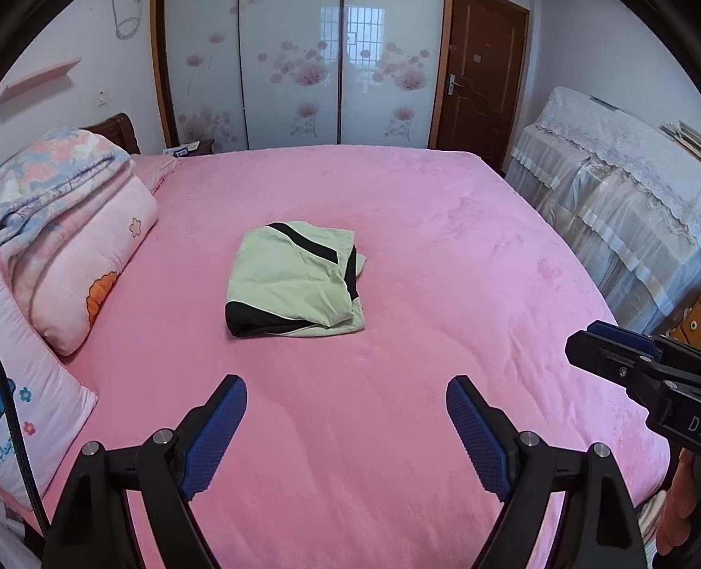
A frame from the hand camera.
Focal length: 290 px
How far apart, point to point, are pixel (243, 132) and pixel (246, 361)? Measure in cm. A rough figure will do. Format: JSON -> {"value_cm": 198}
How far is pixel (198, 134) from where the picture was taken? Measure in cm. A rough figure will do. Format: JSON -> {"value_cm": 178}
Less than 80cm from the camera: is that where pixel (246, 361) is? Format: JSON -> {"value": true}
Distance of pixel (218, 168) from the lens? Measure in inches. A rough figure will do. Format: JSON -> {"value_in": 46}
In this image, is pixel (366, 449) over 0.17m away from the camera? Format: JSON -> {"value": true}
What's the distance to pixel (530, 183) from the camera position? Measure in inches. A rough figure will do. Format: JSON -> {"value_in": 60}
